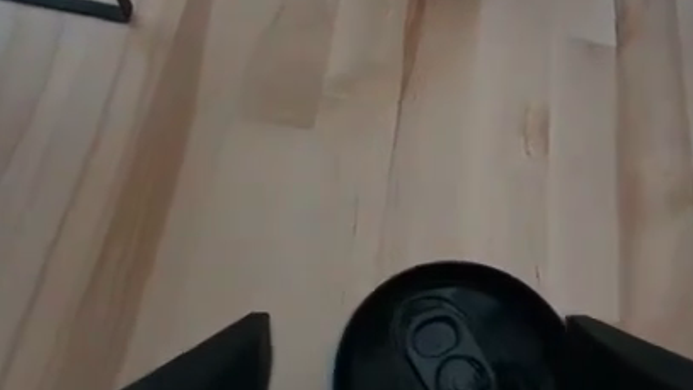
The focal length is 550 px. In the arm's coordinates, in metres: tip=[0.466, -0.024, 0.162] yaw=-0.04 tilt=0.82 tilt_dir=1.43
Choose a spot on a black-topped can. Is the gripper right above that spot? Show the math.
Black-topped can: at (458, 384)
Spot straight below the gripper: (420, 359)
Gap right in the picture ~ 0.009 m
Gap up in the picture ~ -0.005 m
Picture right, in the arm's axes = (cos(yaw), sin(yaw)) = (cos(-0.04), sin(-0.04)) = (0.999, -0.040)
Picture up, in the arm's axes = (-sin(yaw), cos(yaw)) = (0.040, 0.999)
Move = gap right * picture right + gap up * picture up = 0.009 * (0.999, -0.040) + (-0.005) * (0.040, 0.999) = (0.009, -0.005) m
Target = tip + move = (0.466, -0.024) + (0.009, -0.005) = (0.475, -0.029) m
Distance to move = sqrt(0.009**2 + (-0.005)**2) = 0.010 m
Lined up (within 0.02 m)? 0.010 < 0.02, so yes
